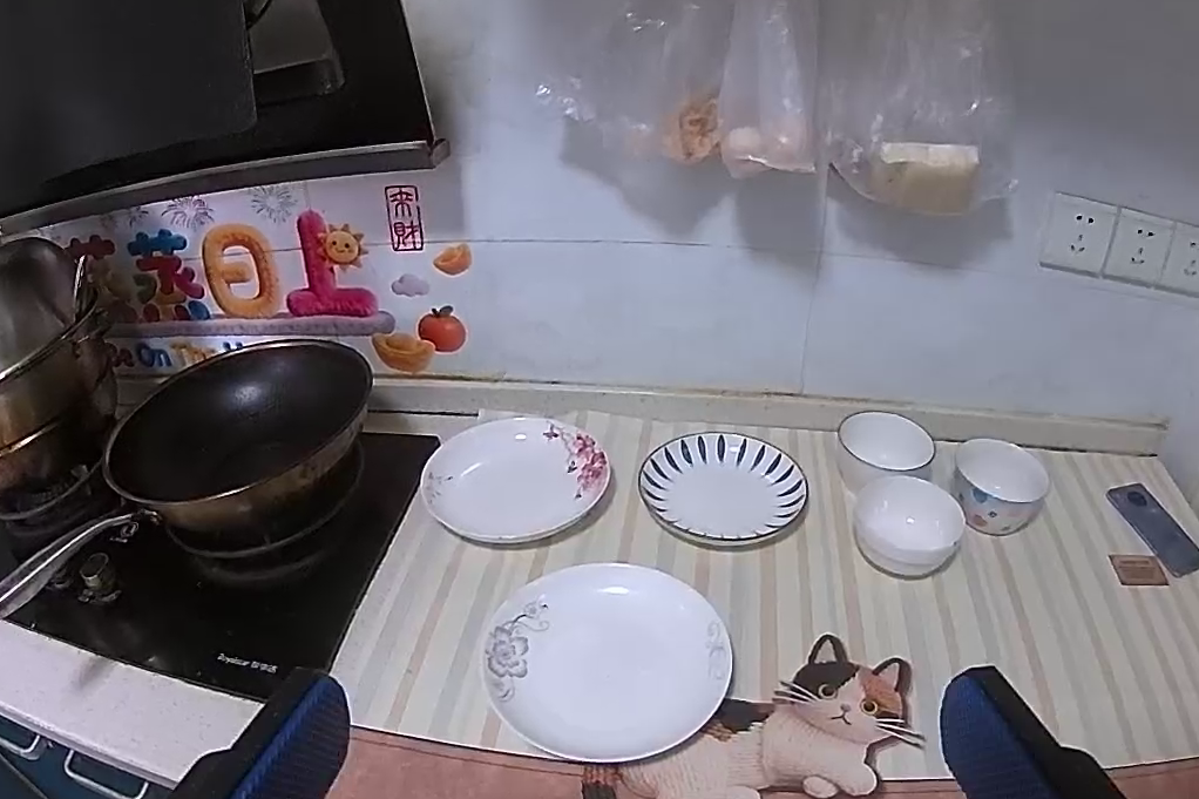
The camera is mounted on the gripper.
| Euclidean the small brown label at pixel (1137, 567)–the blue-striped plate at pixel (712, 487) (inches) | 19.6 |
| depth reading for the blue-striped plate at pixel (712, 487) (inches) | 30.4 |
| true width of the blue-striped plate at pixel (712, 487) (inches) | 7.0 |
